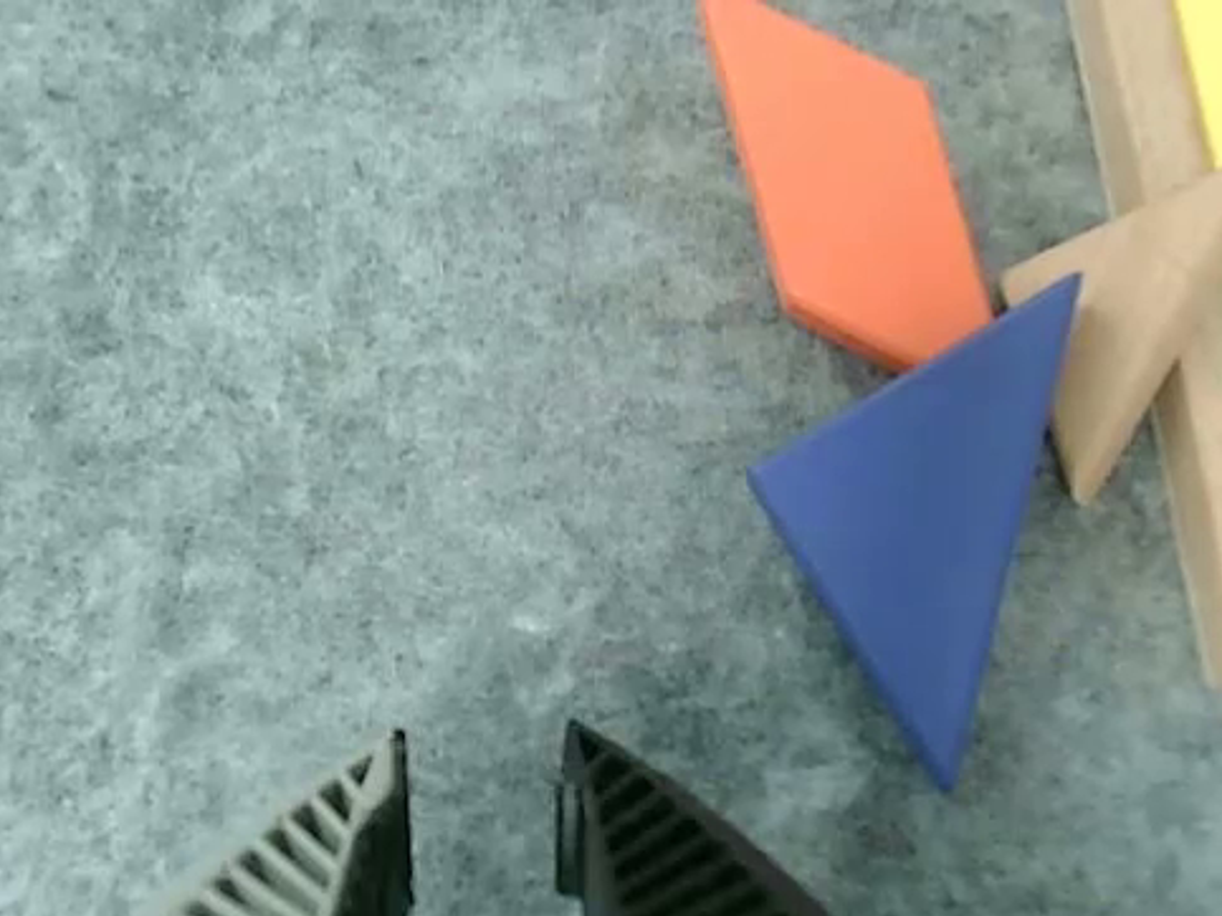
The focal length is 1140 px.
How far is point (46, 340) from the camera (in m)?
0.167
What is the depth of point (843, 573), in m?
0.145
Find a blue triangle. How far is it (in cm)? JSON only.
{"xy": [894, 504], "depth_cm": 14.4}
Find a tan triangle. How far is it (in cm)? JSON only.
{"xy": [1154, 266], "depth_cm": 14.4}
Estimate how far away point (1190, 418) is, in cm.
15.0
